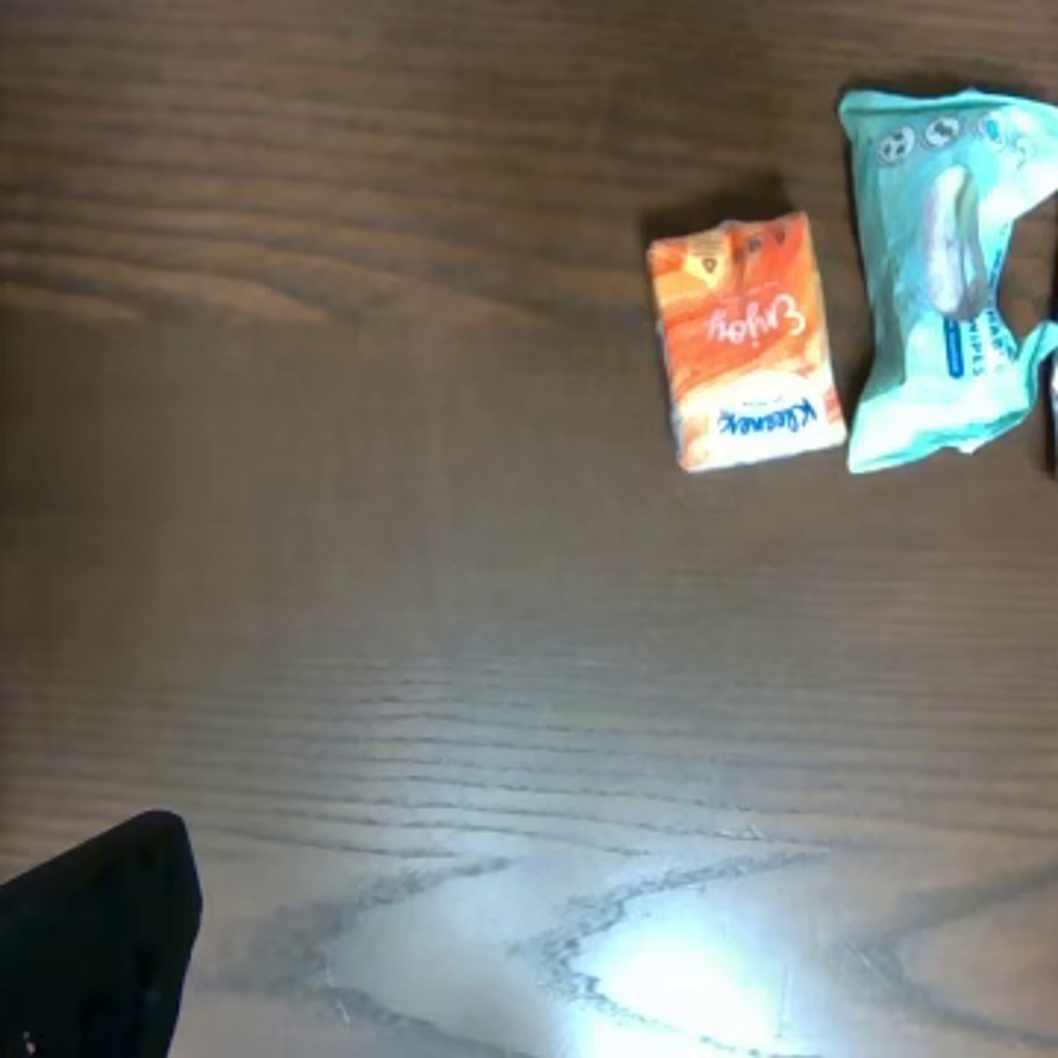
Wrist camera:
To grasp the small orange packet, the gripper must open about 4.9 cm.
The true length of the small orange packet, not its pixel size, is 7.5 cm.
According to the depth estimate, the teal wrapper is 28.5 cm from the camera.
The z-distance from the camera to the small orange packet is 29.5 cm.
